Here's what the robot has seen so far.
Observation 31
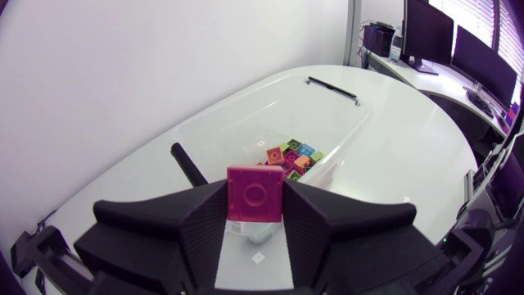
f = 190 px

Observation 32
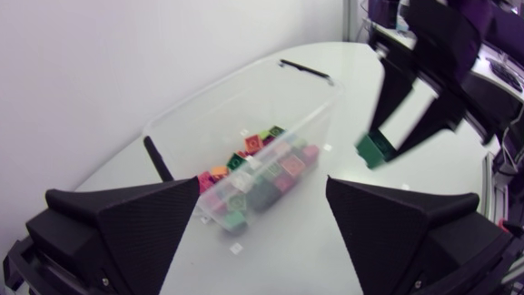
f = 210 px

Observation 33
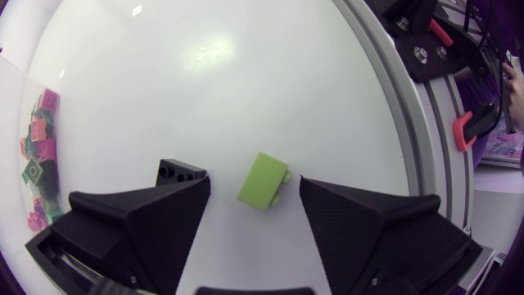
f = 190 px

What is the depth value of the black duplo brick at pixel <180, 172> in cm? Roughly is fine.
12 centimeters

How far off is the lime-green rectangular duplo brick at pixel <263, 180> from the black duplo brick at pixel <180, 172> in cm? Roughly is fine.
6 centimeters

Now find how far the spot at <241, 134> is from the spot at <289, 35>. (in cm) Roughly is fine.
10 centimeters

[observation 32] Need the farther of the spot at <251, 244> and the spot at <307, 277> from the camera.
The spot at <251, 244>

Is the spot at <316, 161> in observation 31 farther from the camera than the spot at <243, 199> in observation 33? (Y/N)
Y

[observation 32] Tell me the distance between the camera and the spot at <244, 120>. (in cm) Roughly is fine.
41 centimeters

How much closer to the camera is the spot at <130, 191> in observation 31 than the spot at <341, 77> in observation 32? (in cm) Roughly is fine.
25 centimeters

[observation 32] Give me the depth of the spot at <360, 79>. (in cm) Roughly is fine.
61 centimeters

